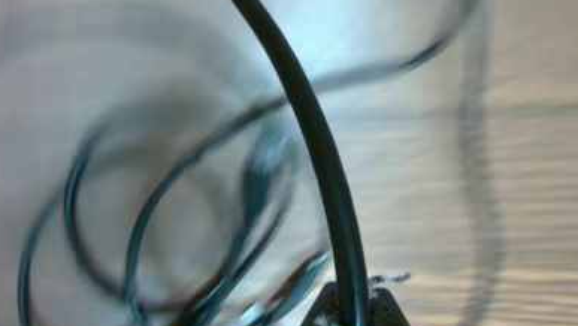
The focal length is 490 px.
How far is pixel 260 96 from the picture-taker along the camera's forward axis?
0.866 feet

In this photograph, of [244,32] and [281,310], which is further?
[281,310]

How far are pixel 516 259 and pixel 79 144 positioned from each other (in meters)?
0.263

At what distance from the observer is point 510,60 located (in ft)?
0.918

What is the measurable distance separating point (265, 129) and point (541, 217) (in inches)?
7.39

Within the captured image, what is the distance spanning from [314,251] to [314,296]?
0.087 feet

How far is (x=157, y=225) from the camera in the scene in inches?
10.51

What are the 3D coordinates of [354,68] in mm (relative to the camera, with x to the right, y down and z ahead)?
(37, -53, 268)

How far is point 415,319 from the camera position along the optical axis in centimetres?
29.6

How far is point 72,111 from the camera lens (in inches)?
9.98

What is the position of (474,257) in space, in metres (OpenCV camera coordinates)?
(0.117, 0.060, 0.296)

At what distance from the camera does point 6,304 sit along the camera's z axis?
0.862 ft

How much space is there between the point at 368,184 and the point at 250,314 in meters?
0.098

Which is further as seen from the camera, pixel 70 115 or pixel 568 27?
pixel 568 27

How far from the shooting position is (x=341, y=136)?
27.3cm

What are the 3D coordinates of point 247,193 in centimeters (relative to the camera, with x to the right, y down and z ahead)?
(-2.1, 1.6, 27.0)

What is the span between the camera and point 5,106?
24.9 cm

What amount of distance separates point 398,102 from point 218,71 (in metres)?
0.101

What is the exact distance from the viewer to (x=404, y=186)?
0.282 metres

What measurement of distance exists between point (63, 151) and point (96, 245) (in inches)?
1.96
